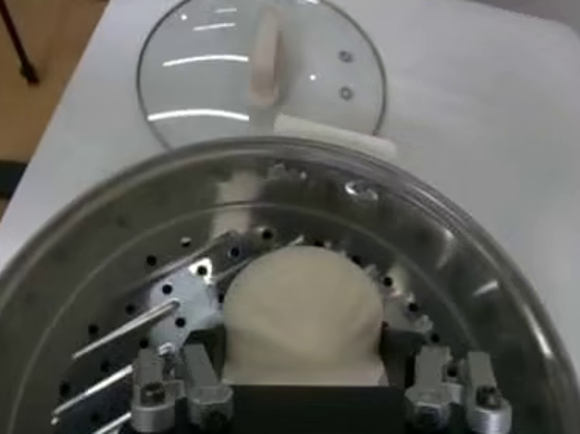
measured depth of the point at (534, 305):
26 centimetres.
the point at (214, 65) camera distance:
58 centimetres.
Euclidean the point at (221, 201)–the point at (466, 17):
48 centimetres.
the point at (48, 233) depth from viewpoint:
25 centimetres.
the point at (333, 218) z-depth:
34 centimetres.
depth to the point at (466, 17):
65 centimetres.
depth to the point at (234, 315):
24 centimetres.
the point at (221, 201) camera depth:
33 centimetres.
